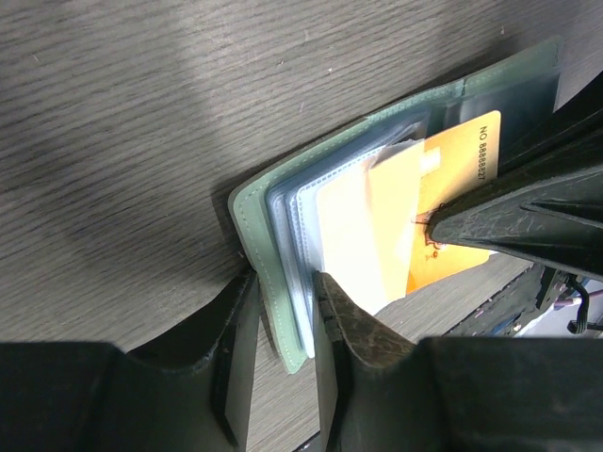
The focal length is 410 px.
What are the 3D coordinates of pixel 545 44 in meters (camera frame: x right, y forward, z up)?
(0.103, 0.173, 0.076)

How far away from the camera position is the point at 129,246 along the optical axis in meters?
0.115

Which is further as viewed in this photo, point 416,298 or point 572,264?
point 416,298

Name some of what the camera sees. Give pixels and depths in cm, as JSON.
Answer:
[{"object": "paler card", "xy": [344, 245], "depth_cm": 15.5}, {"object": "green cover", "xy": [253, 217], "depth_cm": 12.9}, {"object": "orange credit card", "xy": [456, 170], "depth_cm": 15.8}]

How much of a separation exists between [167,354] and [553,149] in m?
0.153

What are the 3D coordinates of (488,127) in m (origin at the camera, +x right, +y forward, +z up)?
(0.066, 0.144, 0.035)

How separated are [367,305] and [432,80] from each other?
99 millimetres

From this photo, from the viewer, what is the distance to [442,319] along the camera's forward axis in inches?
11.41

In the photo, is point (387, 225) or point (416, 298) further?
point (416, 298)

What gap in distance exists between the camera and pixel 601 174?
0.145 metres

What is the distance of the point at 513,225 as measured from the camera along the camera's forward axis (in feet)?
0.539

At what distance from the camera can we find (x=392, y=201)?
0.159 metres

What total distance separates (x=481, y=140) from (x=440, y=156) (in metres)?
0.015

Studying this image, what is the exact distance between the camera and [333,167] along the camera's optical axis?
13.3cm

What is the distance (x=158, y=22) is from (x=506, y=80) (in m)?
0.145

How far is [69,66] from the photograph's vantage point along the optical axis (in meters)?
0.085

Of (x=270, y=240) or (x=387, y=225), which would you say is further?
(x=387, y=225)

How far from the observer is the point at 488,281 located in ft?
0.997
